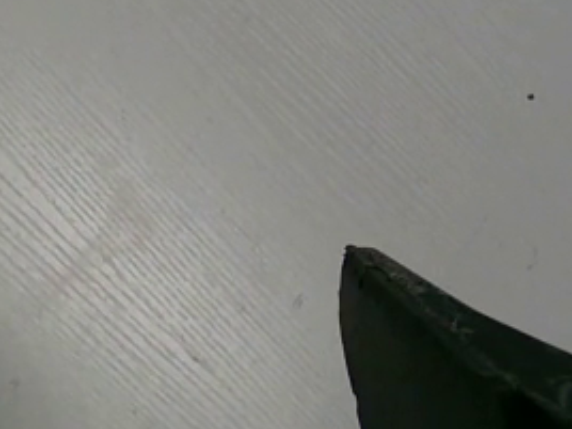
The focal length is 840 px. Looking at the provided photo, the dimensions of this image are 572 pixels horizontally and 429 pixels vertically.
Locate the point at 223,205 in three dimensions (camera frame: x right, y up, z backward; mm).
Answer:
(-27, 4, -358)

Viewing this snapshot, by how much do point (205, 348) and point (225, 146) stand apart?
0.09 m

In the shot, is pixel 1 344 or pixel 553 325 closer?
pixel 1 344

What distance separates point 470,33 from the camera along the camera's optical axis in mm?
419

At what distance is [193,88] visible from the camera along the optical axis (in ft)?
1.17

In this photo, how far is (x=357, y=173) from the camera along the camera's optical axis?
386 millimetres

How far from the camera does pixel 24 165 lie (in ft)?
1.06

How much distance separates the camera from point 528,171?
0.42 m

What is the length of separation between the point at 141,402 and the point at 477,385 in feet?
0.85

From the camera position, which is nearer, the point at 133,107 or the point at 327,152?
the point at 133,107

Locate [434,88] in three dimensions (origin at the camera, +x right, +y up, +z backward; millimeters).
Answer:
(68, 59, -407)

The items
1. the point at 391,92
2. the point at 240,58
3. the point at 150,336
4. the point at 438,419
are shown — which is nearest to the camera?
the point at 438,419

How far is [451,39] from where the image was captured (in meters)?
0.41

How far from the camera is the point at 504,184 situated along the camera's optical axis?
0.42 metres

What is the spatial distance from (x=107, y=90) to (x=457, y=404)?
10.55 inches

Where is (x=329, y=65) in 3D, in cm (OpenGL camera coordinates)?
(1.9, 6.8, -38.6)

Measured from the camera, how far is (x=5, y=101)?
323 millimetres

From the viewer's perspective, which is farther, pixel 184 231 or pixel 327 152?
pixel 327 152

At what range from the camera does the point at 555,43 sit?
439 millimetres

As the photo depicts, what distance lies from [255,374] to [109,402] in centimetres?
6.3

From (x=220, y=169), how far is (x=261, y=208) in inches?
0.95

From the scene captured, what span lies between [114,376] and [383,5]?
210mm

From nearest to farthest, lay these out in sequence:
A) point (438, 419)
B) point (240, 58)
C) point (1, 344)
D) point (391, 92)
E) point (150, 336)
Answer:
point (438, 419), point (1, 344), point (150, 336), point (240, 58), point (391, 92)
